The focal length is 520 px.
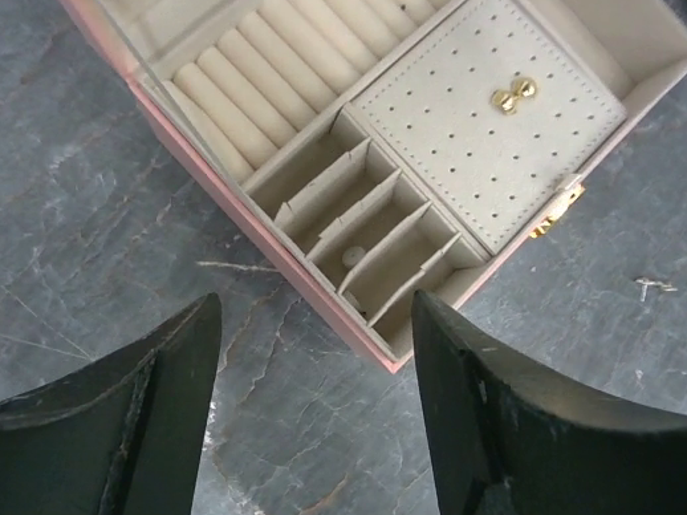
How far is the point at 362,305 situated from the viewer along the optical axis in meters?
0.250

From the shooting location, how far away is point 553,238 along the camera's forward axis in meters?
0.337

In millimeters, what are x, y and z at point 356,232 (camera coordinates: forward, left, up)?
(261, -6, 12)

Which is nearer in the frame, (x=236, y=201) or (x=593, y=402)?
(x=593, y=402)

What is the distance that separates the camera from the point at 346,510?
301mm

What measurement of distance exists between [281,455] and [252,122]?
18.4 centimetres

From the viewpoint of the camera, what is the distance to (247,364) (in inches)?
11.62

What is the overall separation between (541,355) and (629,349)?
61 millimetres

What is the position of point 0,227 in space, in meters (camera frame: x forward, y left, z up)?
(0.274, 0.188, 0.016)

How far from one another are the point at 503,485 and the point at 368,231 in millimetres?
191

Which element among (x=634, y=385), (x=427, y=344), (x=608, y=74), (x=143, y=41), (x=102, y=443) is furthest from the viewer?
(x=634, y=385)

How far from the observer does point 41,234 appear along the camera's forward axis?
0.278m

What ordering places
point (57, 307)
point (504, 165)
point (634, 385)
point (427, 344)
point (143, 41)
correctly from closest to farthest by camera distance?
point (427, 344) < point (143, 41) < point (504, 165) < point (57, 307) < point (634, 385)

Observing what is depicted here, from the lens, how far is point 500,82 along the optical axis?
0.830 ft

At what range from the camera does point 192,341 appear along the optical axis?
11.4cm

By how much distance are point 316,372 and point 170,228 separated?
0.384 feet

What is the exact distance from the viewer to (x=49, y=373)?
275 millimetres

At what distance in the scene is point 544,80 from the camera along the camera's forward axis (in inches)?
10.11

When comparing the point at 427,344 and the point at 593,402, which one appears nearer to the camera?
the point at 593,402

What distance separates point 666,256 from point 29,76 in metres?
0.411

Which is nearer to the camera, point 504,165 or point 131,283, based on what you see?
point 504,165

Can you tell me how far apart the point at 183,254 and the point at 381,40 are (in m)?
0.156

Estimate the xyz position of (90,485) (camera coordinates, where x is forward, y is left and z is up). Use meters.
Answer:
(0.065, 0.032, -0.029)
